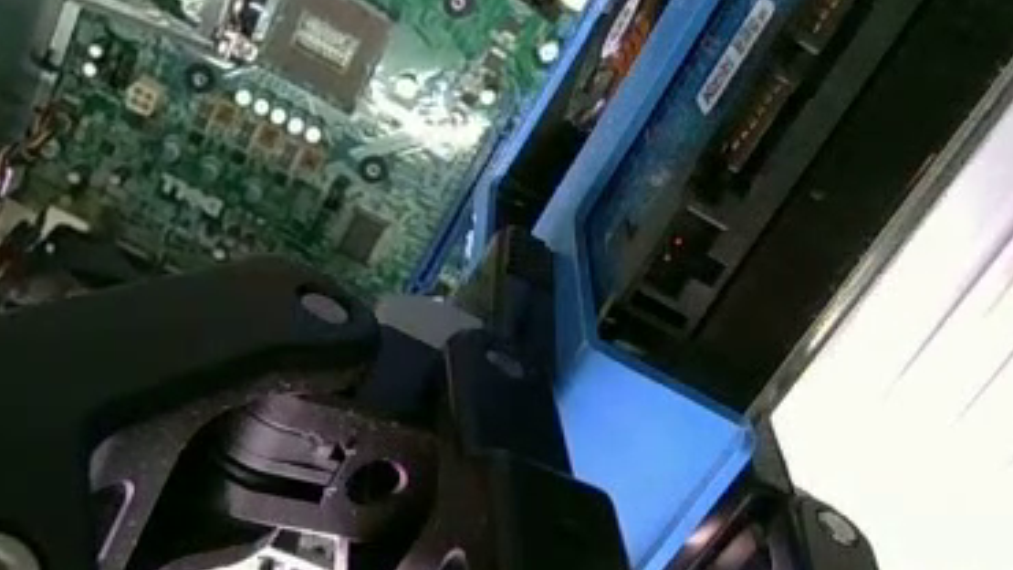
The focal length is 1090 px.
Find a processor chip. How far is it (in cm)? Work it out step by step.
Location: (324, 45)
Endpoints: (278, 15), (376, 64)
Span in pixels = √((376 − 278)² + (64 − 15)²) = 110 px
True span ≈ 4.0 cm
Distance from the camera = focal length × true span ÷ span in pixels = 1090 × 4.0 ÷ 110 = 39.6 cm
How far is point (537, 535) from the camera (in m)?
0.090
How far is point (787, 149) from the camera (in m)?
0.137
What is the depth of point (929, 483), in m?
0.550
